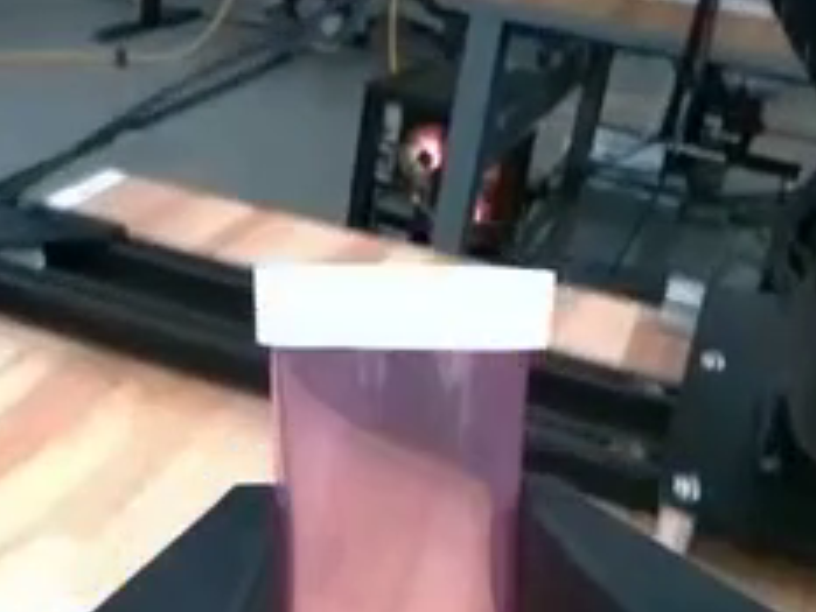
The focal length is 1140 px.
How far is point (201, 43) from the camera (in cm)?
389.3
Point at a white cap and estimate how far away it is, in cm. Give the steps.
Pixel: (400, 306)
Edges: (257, 307), (551, 307)
Size in the image = 551 − 257 = 294 px
True size ≈ 2.5 cm
Distance = focal length × true size / size in the image = 1140 × 2.5 / 294 = 9.7 cm
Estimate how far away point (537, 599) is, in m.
0.093
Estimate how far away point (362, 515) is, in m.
0.097
